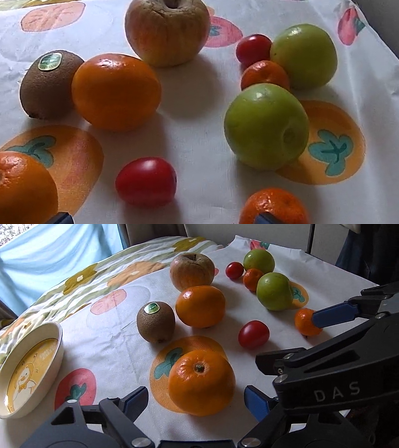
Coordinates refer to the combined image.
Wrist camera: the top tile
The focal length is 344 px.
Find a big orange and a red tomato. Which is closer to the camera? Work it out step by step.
Big orange: at (8, 195), depth ≈ 16.4 cm
Red tomato: at (146, 182), depth ≈ 18.8 cm
Compare the depths: 16.4 < 18.8
Closer to the camera: big orange
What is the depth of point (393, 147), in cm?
18.7
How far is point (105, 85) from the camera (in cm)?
21.7
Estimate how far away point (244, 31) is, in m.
0.33
